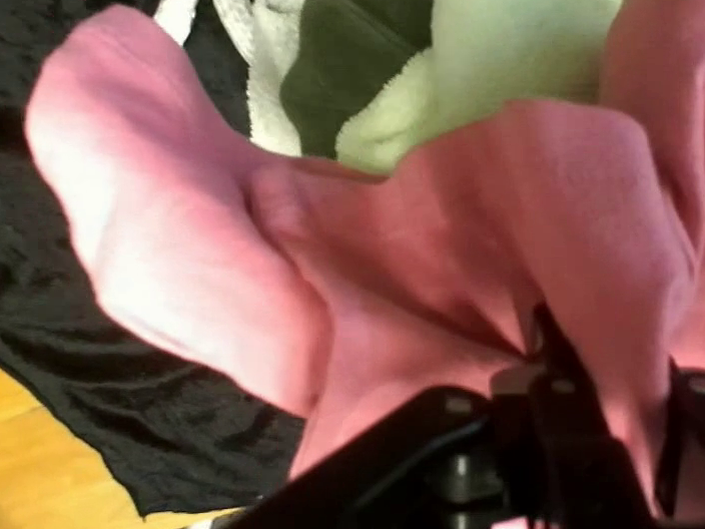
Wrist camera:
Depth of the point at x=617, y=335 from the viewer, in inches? About 5.2 inches
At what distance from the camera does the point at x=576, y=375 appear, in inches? About 5.1 inches
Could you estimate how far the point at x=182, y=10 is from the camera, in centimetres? About 30.6 centimetres
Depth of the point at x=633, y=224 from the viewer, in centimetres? About 13.6 centimetres
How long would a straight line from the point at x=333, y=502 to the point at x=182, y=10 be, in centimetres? About 25.5 centimetres
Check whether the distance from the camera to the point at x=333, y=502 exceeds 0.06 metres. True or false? True
